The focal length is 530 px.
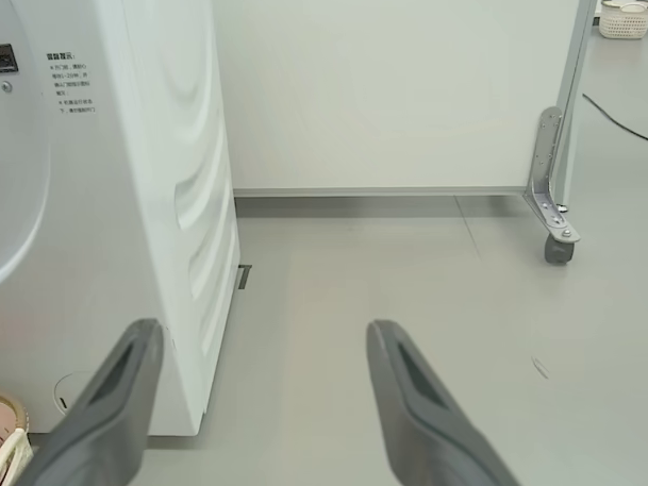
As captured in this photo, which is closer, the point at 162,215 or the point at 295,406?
the point at 162,215

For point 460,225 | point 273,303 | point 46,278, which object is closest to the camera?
point 46,278

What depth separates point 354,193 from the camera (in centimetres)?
103.2

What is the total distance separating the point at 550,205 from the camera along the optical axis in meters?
0.991

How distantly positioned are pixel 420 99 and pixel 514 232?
30.5 cm

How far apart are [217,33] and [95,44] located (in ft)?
1.872

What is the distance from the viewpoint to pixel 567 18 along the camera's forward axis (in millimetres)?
903

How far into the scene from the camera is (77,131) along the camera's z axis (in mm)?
395

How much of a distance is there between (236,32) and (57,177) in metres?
0.575

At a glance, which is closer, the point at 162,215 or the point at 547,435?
the point at 162,215

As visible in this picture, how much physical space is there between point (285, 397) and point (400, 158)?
0.520 m

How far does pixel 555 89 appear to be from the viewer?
94.6 cm

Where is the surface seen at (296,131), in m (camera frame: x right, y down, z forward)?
(-0.054, -0.196, 0.977)

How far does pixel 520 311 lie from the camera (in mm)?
820

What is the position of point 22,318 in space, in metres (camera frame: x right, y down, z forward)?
(-0.296, 0.071, 0.472)

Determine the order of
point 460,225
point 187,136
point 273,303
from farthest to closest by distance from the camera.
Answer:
point 460,225 → point 273,303 → point 187,136

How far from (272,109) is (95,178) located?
582mm

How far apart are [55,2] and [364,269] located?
670 millimetres

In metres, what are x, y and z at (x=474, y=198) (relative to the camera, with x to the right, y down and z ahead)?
(0.307, -0.088, 1.181)

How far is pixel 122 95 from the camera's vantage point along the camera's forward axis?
0.393m

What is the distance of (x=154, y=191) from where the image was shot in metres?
0.456

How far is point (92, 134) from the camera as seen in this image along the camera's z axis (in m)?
0.398
